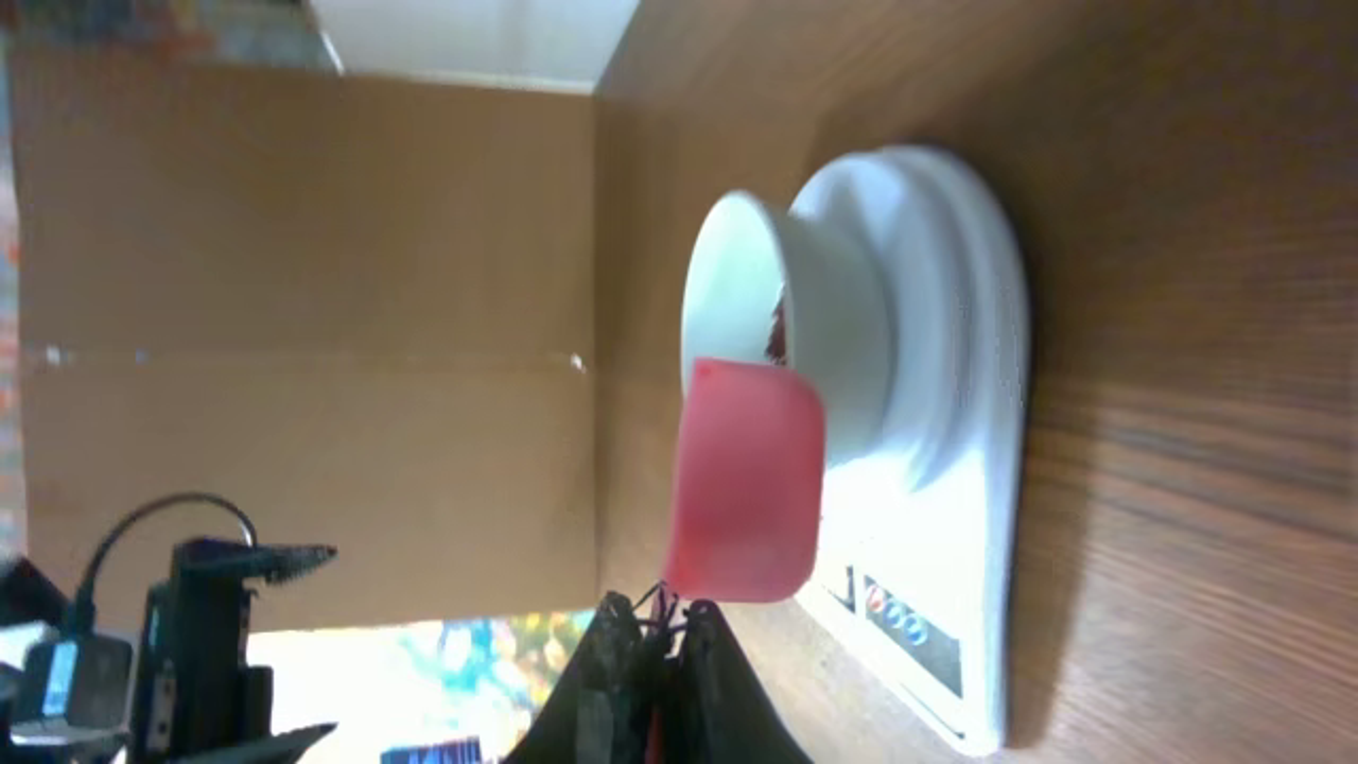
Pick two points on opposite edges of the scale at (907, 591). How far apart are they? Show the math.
Actual size: about 22.0 cm
Edges: (908, 147), (917, 711)
Size in pixels = sqrt((917 - 908)^2 + (711 - 147)^2) = 564 px
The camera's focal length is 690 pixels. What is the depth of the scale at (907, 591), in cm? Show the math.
Distance from the camera = focal length * actual size / size in pixels = 690 * 22.0 / 564 = 26.9 cm
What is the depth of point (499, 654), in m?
2.741
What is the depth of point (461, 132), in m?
1.021
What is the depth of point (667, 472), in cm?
68.8
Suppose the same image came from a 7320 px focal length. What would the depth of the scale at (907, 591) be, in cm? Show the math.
Distance from the camera = focal length * actual size / size in pixels = 7320 * 22.0 / 564 = 285.5 cm
